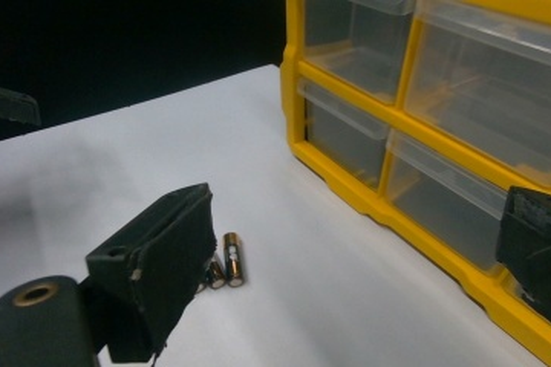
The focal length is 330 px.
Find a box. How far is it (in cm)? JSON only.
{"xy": [521, 84], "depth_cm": 18.0}
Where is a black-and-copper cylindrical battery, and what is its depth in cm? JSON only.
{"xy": [231, 240], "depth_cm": 29.5}
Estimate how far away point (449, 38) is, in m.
0.200
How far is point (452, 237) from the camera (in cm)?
27.0
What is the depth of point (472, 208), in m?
0.240
